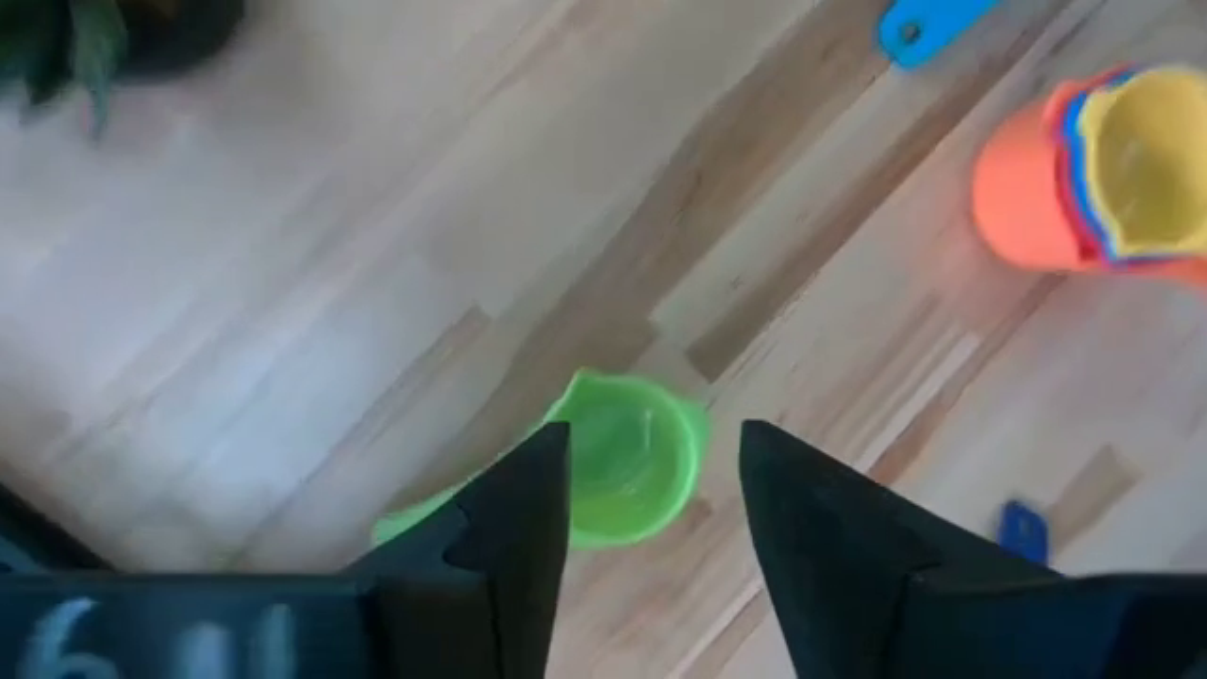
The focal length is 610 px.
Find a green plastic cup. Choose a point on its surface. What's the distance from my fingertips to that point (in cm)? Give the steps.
Where the fingertips would meet: at (664, 452), depth: about 11.0 cm
Green plastic cup: at (638, 430), depth: about 25.3 cm
Forward = object depth - fingertip depth = 25.3 - 11.0 = 14.3 cm
Right of the fingertips: about 0.3 cm
Down from the fingertips: about 1.6 cm
Straight-line distance = sqrt(forward^2 + right^2 + down^2) = sqrt(14.3^2 + 0.3^2 + 1.6^2) = 14.4 cm
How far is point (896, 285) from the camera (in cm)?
29.3
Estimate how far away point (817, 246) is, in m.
0.283
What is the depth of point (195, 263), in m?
0.236
